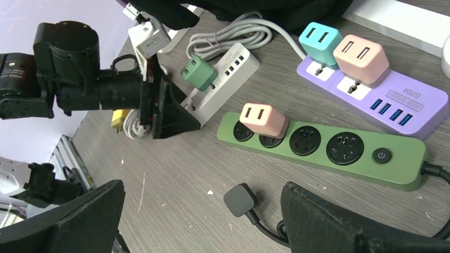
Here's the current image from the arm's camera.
Q1. Give me the fingertip distance to the purple power strip at (405, 106). Use cm. Answer in a sentence.
A1. The straight-line distance between the gripper tips and the purple power strip at (405, 106) is 22.9 cm.

Q2. What direction, left or right, puts the gripper in line with the teal plug at (321, 37)? Tell me briefly.
A2. The teal plug at (321, 37) lies to the gripper's right.

Q3. How far does the arm still need to advance before the fingertips are even with the teal plug at (321, 37) in cm? Answer in a sentence.
A3. In the gripper's forward direction, the gap from the tips to the teal plug at (321, 37) measures 19.6 cm.

